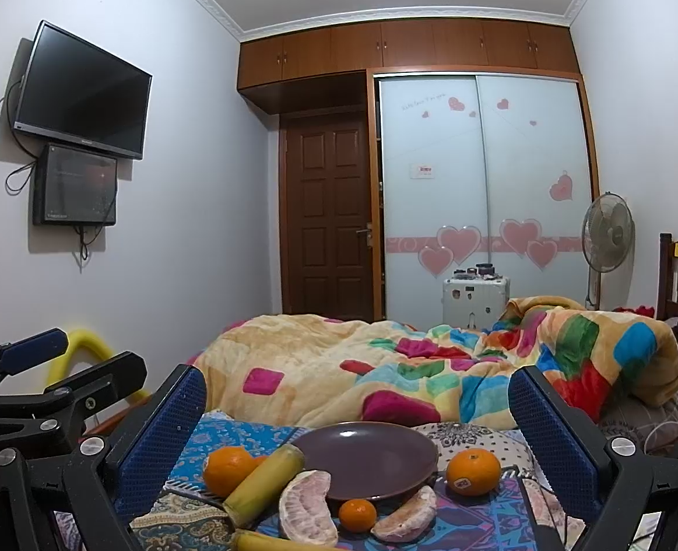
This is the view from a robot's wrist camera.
The depth of the surface at (568, 241) is 6.5 feet.
The surface at (437, 58) lies at roughly 6.8 feet from the camera.
The depth of the surface at (507, 336) is 3.8 feet.
